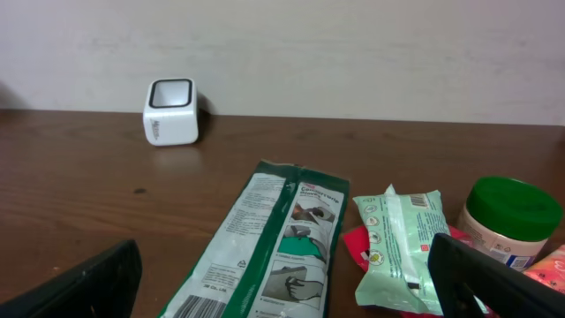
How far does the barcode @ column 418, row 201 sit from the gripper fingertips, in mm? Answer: About 211 mm.
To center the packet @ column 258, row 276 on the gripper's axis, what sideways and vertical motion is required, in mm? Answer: Left 21 mm, then down 137 mm.
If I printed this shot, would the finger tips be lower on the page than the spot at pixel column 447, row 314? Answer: No.
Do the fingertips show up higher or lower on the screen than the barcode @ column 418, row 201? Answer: Lower.
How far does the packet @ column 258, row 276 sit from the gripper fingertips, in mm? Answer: About 184 mm.
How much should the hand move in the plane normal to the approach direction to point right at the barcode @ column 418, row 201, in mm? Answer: Right 127 mm, then down 74 mm.
